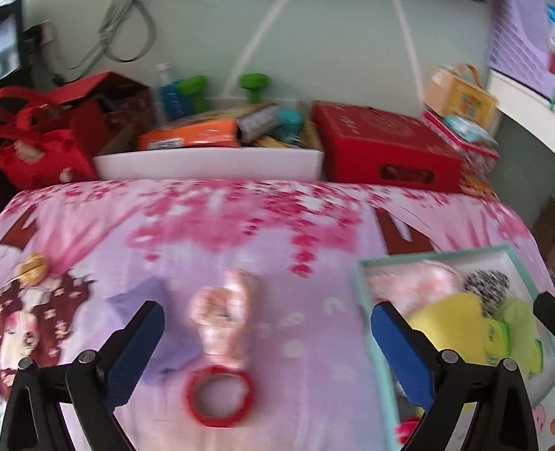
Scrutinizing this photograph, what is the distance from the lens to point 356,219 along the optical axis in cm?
32.7

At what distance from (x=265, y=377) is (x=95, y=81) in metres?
0.54

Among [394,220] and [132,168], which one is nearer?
[394,220]

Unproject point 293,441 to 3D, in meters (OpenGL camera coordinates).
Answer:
(0.015, -0.164, -0.140)

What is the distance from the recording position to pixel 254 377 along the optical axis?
0.18 m

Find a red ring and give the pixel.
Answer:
(220,399)

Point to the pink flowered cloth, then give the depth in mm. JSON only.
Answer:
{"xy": [226, 229], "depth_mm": 298}

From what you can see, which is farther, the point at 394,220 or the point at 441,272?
the point at 394,220

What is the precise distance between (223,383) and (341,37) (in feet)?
2.32

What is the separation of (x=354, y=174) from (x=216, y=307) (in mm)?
364

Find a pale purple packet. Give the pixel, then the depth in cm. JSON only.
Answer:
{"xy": [175, 345], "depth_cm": 18.9}

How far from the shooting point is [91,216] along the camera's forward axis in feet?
0.97

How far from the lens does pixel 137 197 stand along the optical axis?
0.33 meters

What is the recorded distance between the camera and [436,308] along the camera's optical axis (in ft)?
0.48

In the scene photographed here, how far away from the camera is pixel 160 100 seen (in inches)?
22.34

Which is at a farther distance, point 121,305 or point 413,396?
point 121,305

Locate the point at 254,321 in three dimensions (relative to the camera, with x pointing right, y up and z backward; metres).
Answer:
(-0.020, -0.088, -0.217)

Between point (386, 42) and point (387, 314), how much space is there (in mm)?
693

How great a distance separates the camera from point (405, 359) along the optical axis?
7.2 centimetres

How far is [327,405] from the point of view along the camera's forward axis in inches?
6.42
